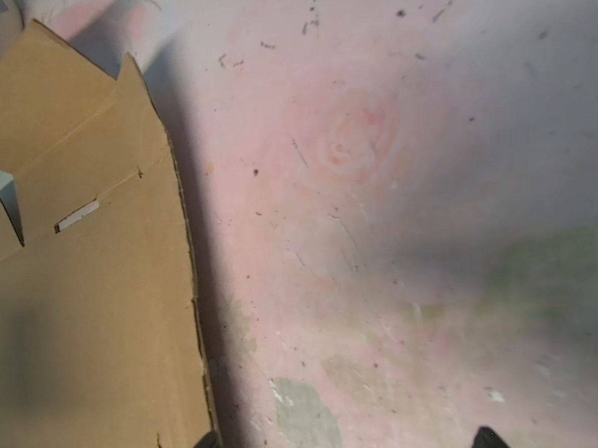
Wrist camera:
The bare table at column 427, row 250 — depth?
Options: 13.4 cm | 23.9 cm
13.4 cm

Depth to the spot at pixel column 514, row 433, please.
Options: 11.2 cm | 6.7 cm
11.2 cm

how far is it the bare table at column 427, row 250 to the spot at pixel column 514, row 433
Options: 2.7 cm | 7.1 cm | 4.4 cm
7.1 cm

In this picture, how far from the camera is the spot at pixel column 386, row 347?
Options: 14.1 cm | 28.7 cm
14.1 cm

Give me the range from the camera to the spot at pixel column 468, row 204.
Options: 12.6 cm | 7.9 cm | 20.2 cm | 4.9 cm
12.6 cm

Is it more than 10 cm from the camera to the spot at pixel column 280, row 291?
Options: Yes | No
Yes

